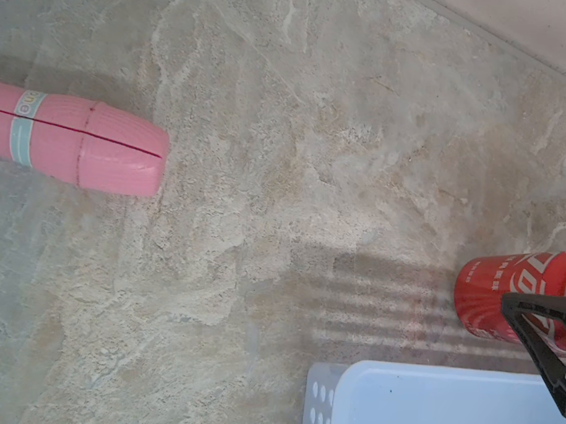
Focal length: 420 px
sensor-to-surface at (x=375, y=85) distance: 34 centimetres
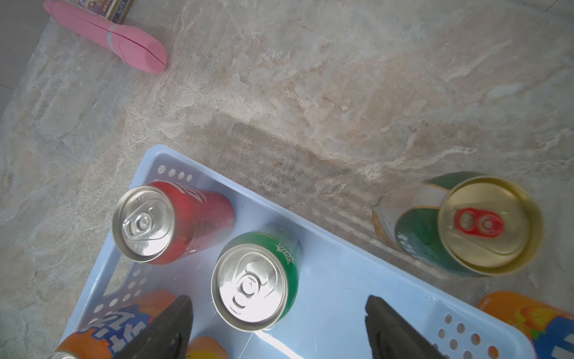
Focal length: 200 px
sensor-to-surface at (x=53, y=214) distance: 32 centimetres
